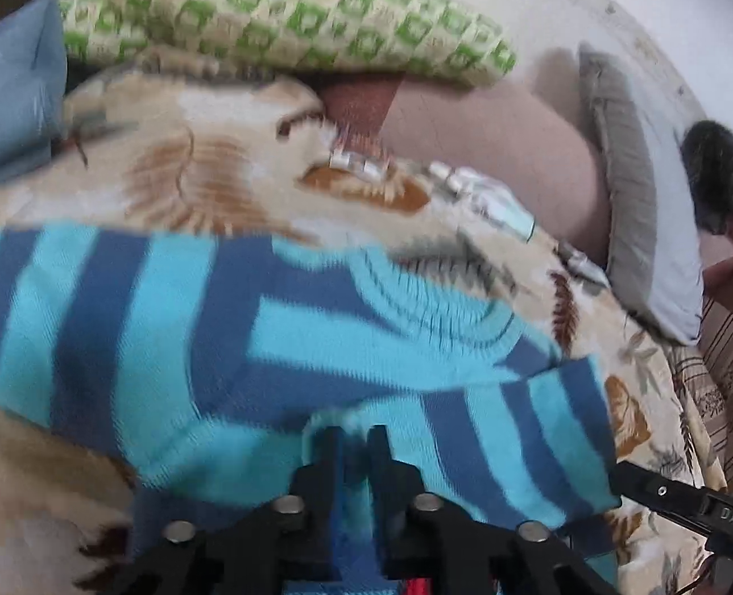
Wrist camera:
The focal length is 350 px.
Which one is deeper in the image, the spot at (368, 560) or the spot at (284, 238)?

Farther: the spot at (284, 238)

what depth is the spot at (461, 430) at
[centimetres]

Its depth is about 17.8 centimeters.

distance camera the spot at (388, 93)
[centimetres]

I'd estimate 42.4 centimeters.

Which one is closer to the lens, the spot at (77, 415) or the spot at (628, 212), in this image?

The spot at (77, 415) is nearer.

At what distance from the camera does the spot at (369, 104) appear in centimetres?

Maybe 43.4 centimeters.

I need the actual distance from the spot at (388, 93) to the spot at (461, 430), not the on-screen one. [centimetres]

My estimate is 43.3 centimeters.

